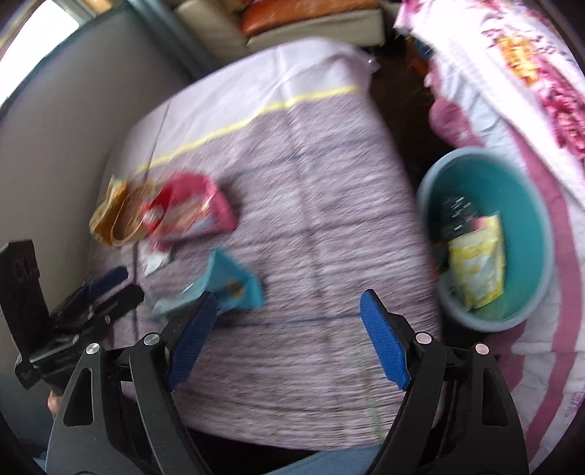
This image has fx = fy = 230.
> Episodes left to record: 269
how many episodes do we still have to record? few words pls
269 episodes left
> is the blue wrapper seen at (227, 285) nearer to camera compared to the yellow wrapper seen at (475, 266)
Yes
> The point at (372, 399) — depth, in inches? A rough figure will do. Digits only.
6
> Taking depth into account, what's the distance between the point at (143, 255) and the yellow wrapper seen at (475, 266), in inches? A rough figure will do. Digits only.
18
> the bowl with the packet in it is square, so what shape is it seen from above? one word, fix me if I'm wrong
Round
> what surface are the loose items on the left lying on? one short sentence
They're on a grey, wood-patterned surface.
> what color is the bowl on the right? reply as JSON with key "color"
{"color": "teal"}
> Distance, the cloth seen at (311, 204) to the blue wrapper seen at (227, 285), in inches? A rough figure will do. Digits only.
4
